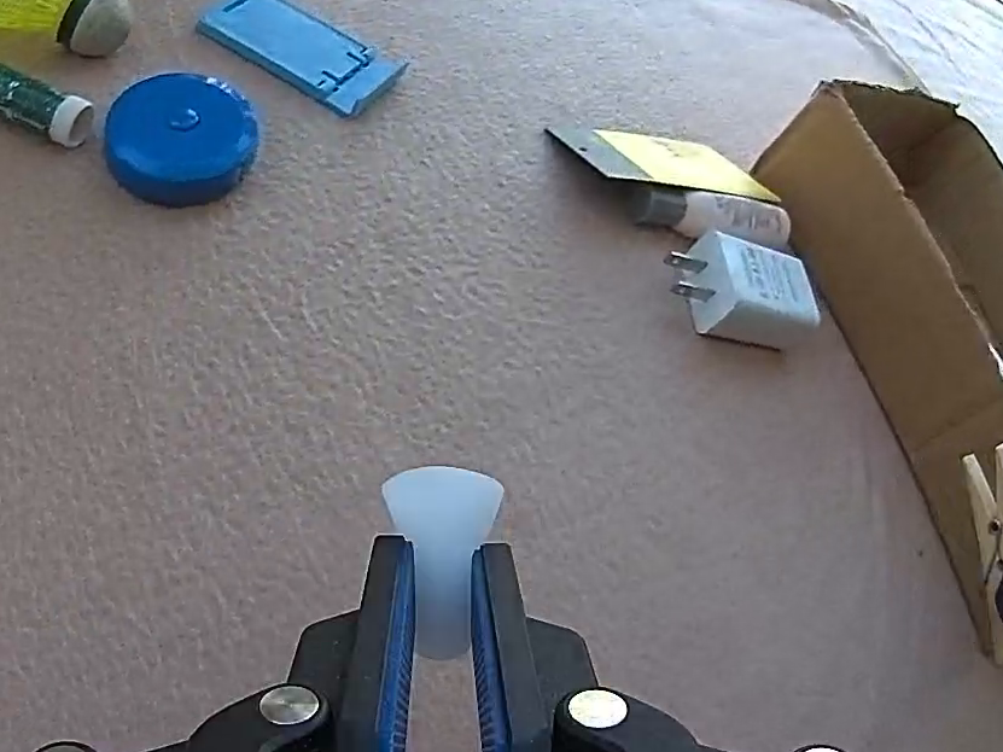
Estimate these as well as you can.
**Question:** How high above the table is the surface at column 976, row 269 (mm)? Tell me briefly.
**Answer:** The surface at column 976, row 269 is 15mm above the table.

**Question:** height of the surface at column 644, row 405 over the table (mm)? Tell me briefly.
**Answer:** Measured up from the table, the surface at column 644, row 405 is at 0mm.

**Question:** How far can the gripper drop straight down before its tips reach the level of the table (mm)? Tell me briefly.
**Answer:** To bring its tips level with the table, the hand must descend 54mm.

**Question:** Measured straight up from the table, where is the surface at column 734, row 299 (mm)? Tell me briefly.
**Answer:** The surface at column 734, row 299 is 22mm above the table.

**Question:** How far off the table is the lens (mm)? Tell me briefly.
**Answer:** The camera is 178mm above the table.

